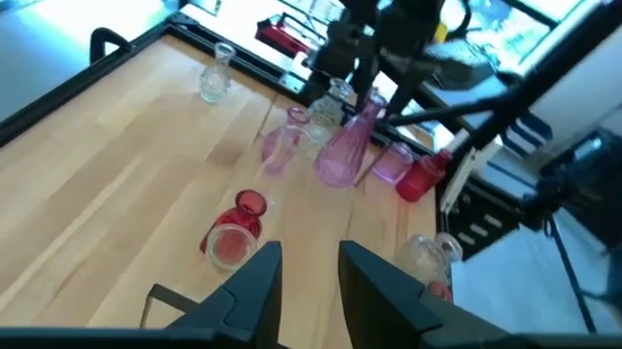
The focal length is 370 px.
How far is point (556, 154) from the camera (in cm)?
305.1
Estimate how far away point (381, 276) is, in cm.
8.0
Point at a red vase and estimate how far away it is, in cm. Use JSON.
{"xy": [247, 211], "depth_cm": 41.0}
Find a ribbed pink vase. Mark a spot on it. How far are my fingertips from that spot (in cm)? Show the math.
Where the fingertips would meet: at (308, 254), depth: about 11.0 cm
Ribbed pink vase: at (337, 163), depth: about 54.0 cm
Forward = object depth - fingertip depth = 54.0 - 11.0 = 43.0 cm
Right of the fingertips: about 8.2 cm
Down from the fingertips: about -6.0 cm
Distance = sqrt(forward^2 + right^2 + down^2) = sqrt(43.0^2 + 8.2^2 + (-6.0)^2) = 44.2 cm
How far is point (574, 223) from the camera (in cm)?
275.5
